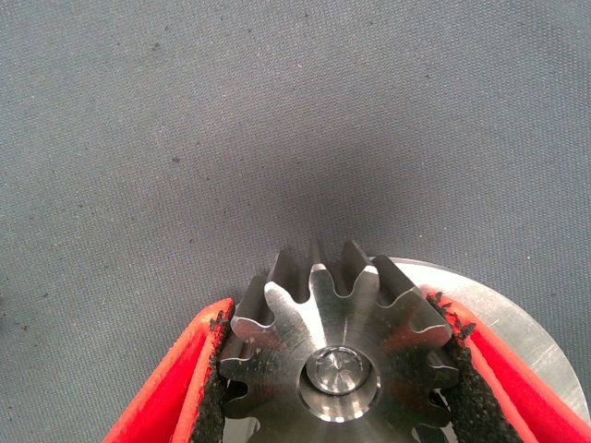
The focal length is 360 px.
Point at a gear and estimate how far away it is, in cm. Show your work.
Position in the image: (333, 359)
Endpoints: (228, 342), (446, 342)
Apparent size = 446 − 228 = 218 px
True size ≈ 4.5 cm
Depth = focal length × true size ÷ apparent size = 360 × 4.5 ÷ 218 = 7.4 cm
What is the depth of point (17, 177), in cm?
10.3
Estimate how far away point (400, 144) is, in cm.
10.6
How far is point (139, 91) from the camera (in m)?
0.101
